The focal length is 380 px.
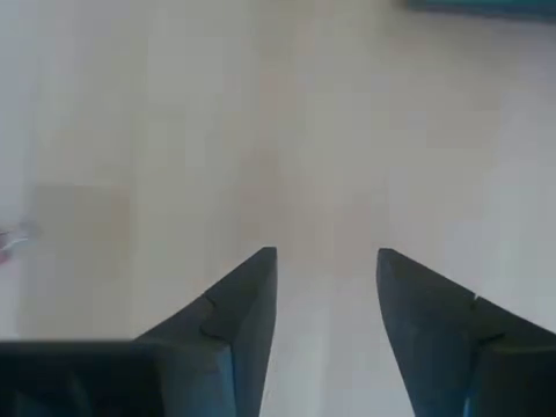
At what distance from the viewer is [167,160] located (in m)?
0.168

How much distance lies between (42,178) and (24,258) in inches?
1.42

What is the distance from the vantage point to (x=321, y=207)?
0.560 feet

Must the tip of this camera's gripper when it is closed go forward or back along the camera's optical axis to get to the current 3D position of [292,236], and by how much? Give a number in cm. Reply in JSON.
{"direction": "forward", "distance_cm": 6.3}

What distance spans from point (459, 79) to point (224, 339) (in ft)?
0.537

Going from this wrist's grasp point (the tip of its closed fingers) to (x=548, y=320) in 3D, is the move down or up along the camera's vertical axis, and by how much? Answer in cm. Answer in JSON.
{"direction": "down", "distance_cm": 3.7}

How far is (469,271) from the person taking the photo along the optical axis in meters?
0.174

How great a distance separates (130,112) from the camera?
0.545 feet

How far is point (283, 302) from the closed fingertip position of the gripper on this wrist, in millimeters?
71

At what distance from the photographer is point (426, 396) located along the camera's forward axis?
7.4 cm

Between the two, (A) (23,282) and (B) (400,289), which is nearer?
(B) (400,289)

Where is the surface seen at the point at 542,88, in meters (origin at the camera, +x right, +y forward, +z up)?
(0.124, 0.168, 0.056)

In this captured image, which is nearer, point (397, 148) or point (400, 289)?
point (400, 289)

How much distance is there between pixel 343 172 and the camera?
0.557 ft

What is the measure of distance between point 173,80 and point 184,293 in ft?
0.310

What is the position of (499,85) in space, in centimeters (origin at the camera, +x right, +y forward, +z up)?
(10.3, 16.8, 5.7)

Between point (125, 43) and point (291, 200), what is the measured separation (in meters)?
0.099

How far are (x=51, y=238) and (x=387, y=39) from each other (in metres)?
0.173

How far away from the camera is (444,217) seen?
172mm

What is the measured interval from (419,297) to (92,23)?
170 millimetres

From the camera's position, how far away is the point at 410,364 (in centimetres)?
8.1

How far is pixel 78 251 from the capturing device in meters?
0.170

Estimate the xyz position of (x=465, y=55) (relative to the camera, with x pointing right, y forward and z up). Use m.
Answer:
(0.086, 0.167, 0.070)

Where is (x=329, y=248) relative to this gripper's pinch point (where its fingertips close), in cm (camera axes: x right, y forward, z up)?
(0.8, 6.4, 0.0)

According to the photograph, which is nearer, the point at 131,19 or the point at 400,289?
the point at 400,289
